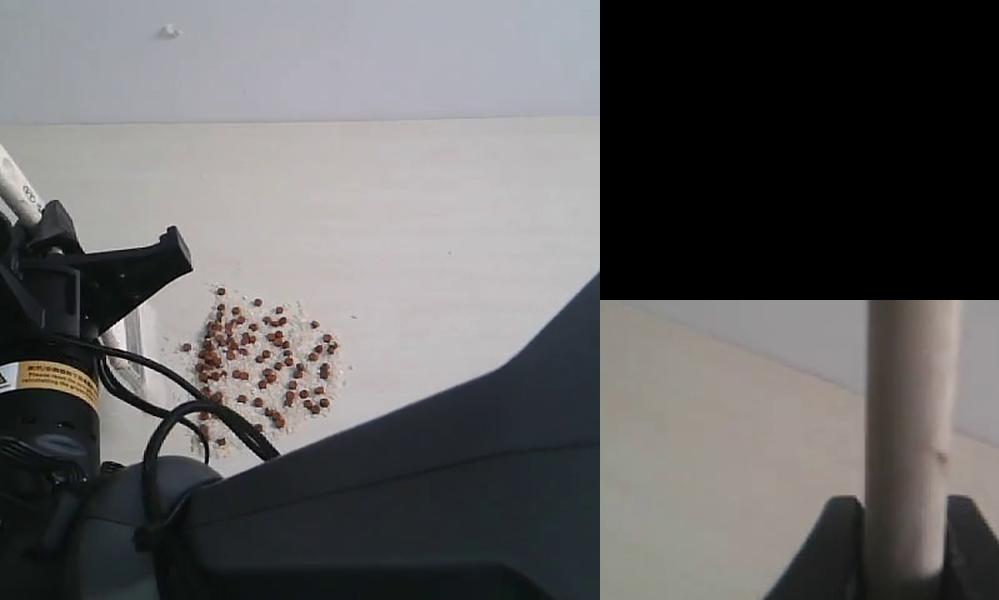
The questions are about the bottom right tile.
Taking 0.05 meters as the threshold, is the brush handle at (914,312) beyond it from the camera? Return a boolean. true
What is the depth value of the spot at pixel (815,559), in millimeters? 98 millimeters
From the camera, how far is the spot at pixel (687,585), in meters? 0.396 meters
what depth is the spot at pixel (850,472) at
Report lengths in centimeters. 50.8 centimeters
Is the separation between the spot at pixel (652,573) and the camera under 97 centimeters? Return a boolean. true
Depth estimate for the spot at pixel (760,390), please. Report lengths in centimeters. 57.4 centimeters
